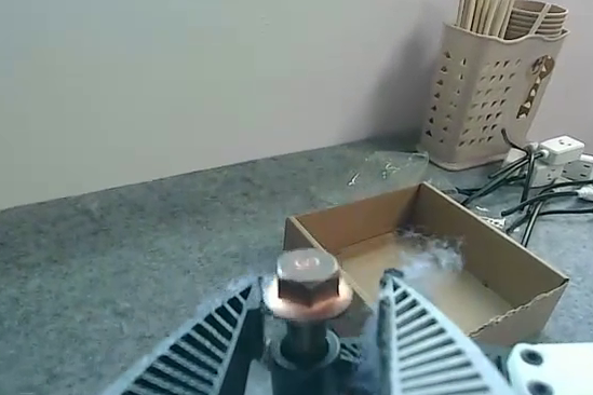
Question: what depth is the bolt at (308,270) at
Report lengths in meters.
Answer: That's 0.116 m.

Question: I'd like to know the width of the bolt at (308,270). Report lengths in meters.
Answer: Somewhere near 0.014 m.

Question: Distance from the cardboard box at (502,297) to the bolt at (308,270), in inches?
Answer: roughly 13.3 in

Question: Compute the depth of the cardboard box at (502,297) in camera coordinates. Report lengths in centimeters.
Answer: It's roughly 40.2 cm from the lens.

